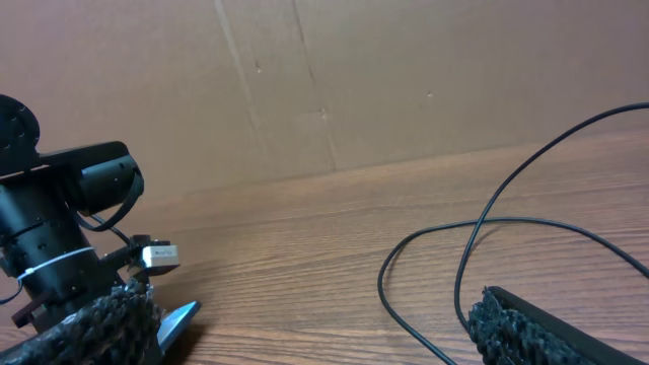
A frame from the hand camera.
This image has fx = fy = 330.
Looking through the camera, the spot at [376, 95] is about 57.6 centimetres away.
The camera is separated from the spot at [131, 110] by 72.4 centimetres.
Of the spot at [460, 254] and the spot at [537, 324], the one farther from the camera is the spot at [460, 254].
From the look of it, the spot at [619, 211] is 35.2 centimetres from the camera.
